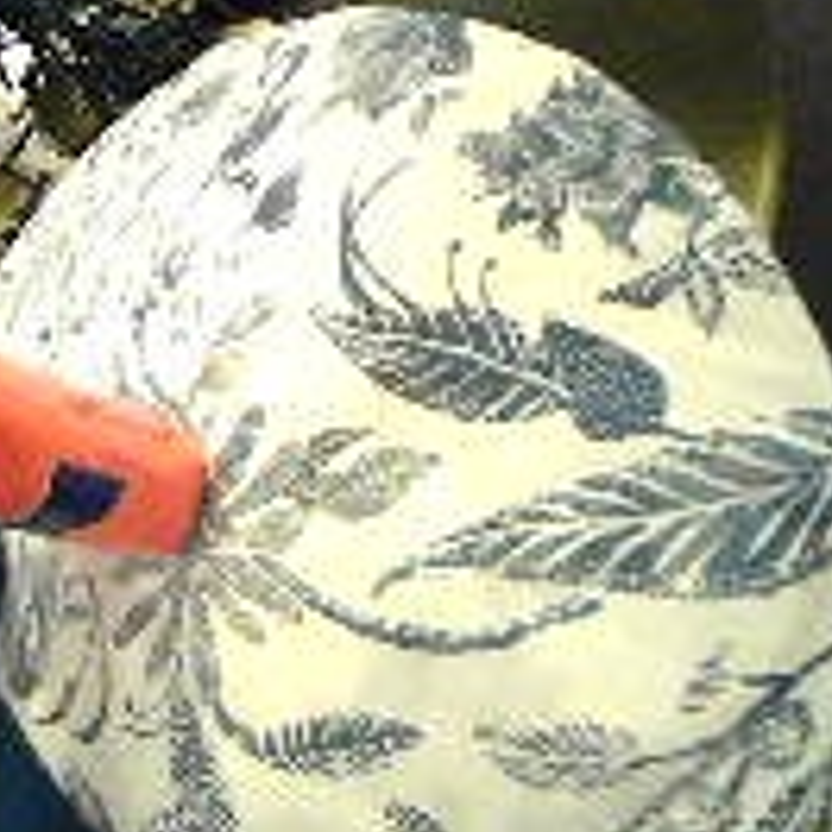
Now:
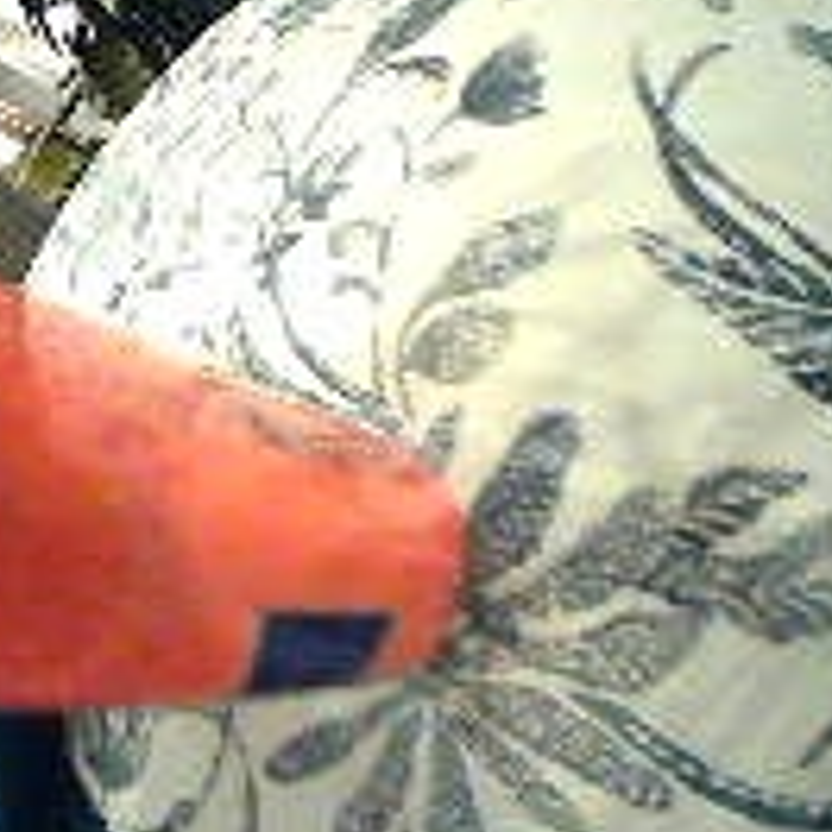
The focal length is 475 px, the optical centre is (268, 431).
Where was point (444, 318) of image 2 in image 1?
[220, 356]
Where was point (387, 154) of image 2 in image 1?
[211, 247]
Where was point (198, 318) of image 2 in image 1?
[95, 356]
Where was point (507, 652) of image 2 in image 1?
[225, 537]
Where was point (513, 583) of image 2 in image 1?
[229, 499]
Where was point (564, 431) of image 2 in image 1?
[259, 415]
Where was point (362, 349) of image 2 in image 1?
[180, 377]
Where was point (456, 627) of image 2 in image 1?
[203, 524]
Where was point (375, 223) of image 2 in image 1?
[196, 296]
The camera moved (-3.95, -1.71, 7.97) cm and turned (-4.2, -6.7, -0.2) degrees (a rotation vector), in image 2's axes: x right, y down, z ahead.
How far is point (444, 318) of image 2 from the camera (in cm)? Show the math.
Same point in image 1: (220, 356)
Lens distortion: small
Without the rotation = (220, 356) rotated by (4.2, 6.7, 0.2) degrees = (276, 320)
Shift in x = 276 - 444 = -168 px
Pixels from centre = 276 - 268 = 8 px
Depth = (focal length · move right - pixels from centre · move ahead) / shift = (475 · (-3.95) - 8 · 7.97) / (-168) = (-1876.25 - 63.76) / (-168) = -1940.01 / (-168) = 11.5 cm
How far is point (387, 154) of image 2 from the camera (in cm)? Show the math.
Same point in image 1: (211, 247)
Lens distortion: too large to triangulate
Depth by eye ≈ 13.8 cm
